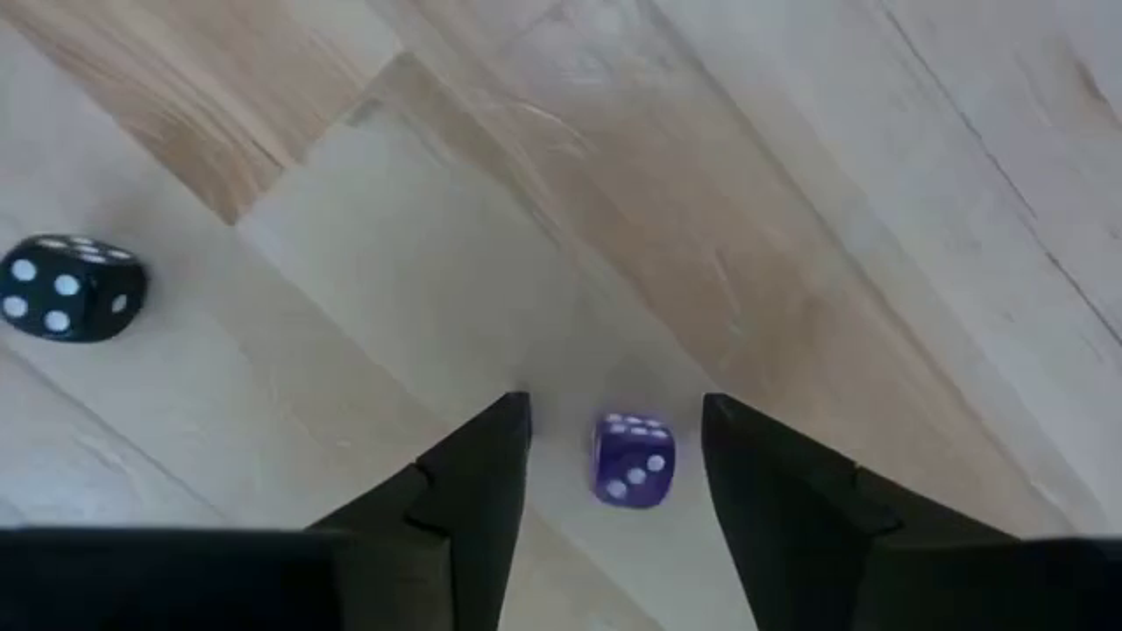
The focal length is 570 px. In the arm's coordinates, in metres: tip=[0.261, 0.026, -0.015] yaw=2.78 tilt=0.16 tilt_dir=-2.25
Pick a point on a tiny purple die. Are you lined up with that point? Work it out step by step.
Tiny purple die: at (633, 460)
Spot straight below the gripper: (618, 414)
Offset right in the image ≈ 0.001 m
Offset up in the image ≈ -0.006 m
Image right, in the arm's axes = (cos(yaw), sin(yaw)) = (cos(2.78), sin(2.78)) = (-0.935, 0.354)
Image up, in the arm's axes = (-sin(yaw), cos(yaw)) = (-0.354, -0.935)
Move = offset right × image right + offset up × image up = 0.001 × (-0.935, 0.354) + (-0.006) × (-0.354, -0.935) = (0.001, 0.006) m
New position = tip + move = (0.261, 0.026) + (0.001, 0.006) = (0.262, 0.032) m
Length of the move = √(0.001² + 0.006²) = 0.006 m
Lined up (within 0.02 m)? 0.006 < 0.02, so yes
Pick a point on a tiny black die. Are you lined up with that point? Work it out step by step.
Tiny black die: at (65, 288)
Spot straight below the gripper: (618, 414)
Offset right in the image ≈ -0.087 m
Offset up in the image ≈ 0.027 m
Image right, in the arm's axes = (cos(yaw), sin(yaw)) = (cos(2.78), sin(2.78)) = (-0.935, 0.354)
Image up, in the arm's axes = (-sin(yaw), cos(yaw)) = (-0.354, -0.935)
Move = offset right × image right + offset up × image up = -0.087 × (-0.935, 0.354) + 0.027 × (-0.354, -0.935) = (0.072, -0.056) m
New position = tip + move = (0.261, 0.026) + (0.072, -0.056) = (0.333, -0.030) m
Length of the move = √(0.072² + (-0.056)²) = 0.091 m
Lined up (within 0.02 m)? 0.091 ≥ 0.02, so no
